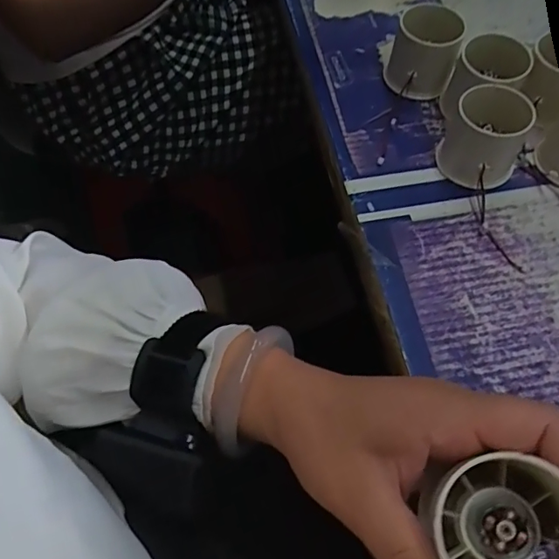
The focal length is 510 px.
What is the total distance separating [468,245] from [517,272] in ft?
0.118

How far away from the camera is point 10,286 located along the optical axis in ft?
0.907

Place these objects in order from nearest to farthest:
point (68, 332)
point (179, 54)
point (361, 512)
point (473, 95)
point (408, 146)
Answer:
point (361, 512), point (68, 332), point (473, 95), point (408, 146), point (179, 54)

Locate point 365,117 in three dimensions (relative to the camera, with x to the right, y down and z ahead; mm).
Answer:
(70, -132, 412)

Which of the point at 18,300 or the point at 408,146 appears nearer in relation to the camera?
the point at 18,300

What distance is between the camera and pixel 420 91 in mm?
416

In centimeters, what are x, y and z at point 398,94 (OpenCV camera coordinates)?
(9.8, -15.2, 41.6)

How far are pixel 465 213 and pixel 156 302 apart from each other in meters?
0.227

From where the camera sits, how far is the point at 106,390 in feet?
0.888

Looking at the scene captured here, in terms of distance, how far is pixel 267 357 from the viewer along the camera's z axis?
0.822 feet

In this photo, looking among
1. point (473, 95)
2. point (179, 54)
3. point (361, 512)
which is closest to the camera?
point (361, 512)

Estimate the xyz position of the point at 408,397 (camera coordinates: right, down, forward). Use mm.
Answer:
(52, 48, 204)

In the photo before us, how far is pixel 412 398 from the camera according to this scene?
203 mm

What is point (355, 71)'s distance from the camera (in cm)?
43.5

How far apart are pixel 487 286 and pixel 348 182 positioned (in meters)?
0.123

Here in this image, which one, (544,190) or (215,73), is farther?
(215,73)

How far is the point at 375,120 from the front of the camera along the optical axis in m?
0.410

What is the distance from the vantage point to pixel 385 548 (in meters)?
0.182

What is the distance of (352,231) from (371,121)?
4.21 inches

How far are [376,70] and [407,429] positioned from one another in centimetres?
34.1

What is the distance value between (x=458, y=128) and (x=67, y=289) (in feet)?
0.953

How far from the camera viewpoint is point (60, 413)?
0.929ft
